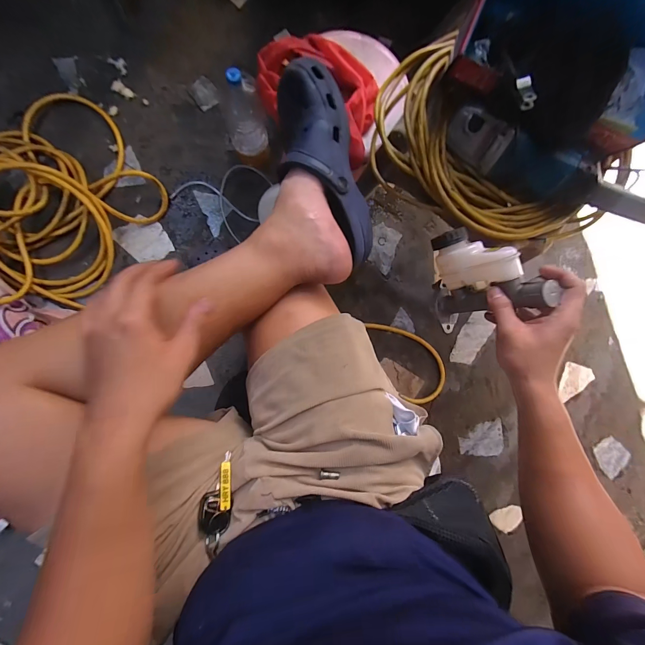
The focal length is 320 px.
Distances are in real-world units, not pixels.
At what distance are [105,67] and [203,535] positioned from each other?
1.253m

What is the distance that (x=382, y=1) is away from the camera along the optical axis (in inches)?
38.44

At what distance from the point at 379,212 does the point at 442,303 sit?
60.2cm

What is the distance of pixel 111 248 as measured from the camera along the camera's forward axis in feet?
2.896

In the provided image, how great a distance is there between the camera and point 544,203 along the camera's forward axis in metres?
0.588

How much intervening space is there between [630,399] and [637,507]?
1.169ft

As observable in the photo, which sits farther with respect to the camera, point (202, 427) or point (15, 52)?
point (15, 52)

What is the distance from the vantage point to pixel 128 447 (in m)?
0.270

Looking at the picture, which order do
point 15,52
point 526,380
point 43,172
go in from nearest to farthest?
point 526,380 → point 43,172 → point 15,52

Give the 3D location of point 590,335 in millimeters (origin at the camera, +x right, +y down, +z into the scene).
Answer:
(880, 43, 1058)

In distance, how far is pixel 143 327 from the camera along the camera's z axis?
0.278 meters

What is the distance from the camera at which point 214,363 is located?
3.129 feet

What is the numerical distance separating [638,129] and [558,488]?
0.561 meters

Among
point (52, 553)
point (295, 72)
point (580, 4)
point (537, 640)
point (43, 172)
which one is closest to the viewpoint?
point (537, 640)

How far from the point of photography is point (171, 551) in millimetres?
361

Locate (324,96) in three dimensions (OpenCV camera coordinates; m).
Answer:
(0.002, -0.298, 0.425)

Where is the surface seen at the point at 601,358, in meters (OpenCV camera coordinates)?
(0.935, 0.119, 1.079)

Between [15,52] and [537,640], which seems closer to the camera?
[537,640]

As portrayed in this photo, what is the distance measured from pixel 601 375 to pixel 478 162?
3.111 ft

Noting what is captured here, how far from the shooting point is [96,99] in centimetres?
93.4

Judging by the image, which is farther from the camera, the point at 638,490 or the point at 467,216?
the point at 638,490

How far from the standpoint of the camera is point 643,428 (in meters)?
1.081

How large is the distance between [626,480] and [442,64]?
53.04 inches
